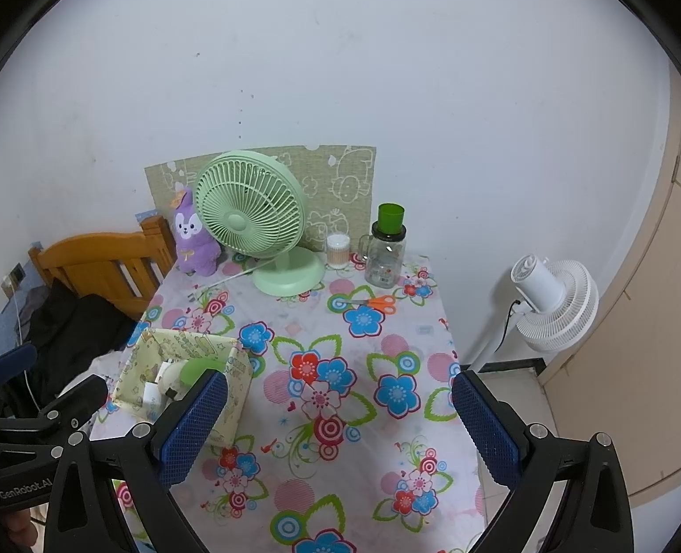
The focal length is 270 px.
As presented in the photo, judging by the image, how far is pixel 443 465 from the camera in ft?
1.047

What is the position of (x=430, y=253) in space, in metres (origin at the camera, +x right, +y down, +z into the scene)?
(0.254, -0.067, 0.734)

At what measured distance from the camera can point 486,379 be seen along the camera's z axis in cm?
119.2

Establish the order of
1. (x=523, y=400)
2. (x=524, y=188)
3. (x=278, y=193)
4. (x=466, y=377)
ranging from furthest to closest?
(x=523, y=400) → (x=524, y=188) → (x=278, y=193) → (x=466, y=377)

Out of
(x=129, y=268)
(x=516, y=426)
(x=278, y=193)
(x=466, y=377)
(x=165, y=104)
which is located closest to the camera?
(x=516, y=426)

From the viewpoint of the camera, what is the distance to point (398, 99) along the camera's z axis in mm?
478

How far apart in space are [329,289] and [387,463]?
39.1 centimetres

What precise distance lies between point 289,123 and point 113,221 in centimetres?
64.9

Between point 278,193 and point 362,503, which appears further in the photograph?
point 278,193

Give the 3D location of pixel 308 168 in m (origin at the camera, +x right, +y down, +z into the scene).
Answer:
(-0.073, -0.249, 0.588)

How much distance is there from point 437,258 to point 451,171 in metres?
0.261

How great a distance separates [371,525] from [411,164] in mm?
692

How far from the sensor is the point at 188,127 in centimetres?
49.8

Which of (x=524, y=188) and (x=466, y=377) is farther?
(x=524, y=188)

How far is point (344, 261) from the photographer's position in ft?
2.182

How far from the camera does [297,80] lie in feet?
1.483

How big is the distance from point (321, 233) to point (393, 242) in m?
0.231

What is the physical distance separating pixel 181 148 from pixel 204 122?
9.4 cm

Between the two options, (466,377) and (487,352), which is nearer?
(466,377)

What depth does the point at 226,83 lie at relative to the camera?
44.1cm

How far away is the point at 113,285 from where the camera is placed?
777mm

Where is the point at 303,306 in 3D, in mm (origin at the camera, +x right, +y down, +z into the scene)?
(-78, 63, 575)

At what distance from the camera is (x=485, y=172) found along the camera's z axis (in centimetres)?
56.9
